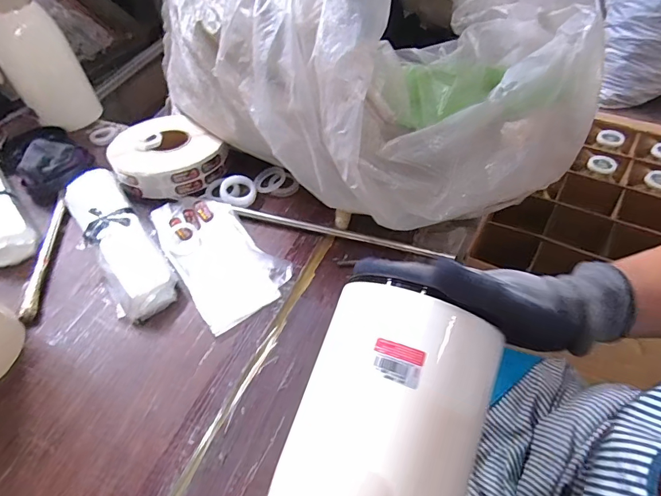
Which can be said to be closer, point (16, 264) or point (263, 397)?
point (263, 397)

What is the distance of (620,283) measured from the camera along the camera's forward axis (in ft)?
1.005

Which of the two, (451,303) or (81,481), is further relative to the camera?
(81,481)

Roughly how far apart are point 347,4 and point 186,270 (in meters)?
0.405

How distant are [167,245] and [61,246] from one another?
7.00 inches

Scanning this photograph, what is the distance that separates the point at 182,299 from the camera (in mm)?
573

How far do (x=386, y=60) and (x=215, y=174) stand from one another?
1.160 feet

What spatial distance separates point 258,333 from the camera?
535 millimetres

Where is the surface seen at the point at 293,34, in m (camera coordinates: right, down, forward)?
(-0.043, -0.249, 0.483)

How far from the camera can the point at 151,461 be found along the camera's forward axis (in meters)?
0.440

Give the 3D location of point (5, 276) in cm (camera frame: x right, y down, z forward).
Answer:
(-50.3, 4.4, 63.5)

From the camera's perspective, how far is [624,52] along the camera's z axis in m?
2.159

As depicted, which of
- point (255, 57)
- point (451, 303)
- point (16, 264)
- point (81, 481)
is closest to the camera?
point (451, 303)

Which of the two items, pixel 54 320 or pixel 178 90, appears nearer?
pixel 54 320

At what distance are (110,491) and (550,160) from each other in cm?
65.4

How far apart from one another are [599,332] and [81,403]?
53.8 cm

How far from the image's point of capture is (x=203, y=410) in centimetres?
47.2

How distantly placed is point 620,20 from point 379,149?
2510 mm

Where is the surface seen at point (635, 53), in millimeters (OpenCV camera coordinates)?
(1572, -1002, 2141)

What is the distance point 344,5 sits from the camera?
0.452 m

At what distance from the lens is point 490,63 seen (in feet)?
1.862

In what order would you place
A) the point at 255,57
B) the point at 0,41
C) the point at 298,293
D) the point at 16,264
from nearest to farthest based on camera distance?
1. the point at 255,57
2. the point at 298,293
3. the point at 16,264
4. the point at 0,41

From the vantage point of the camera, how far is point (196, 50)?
22.74 inches
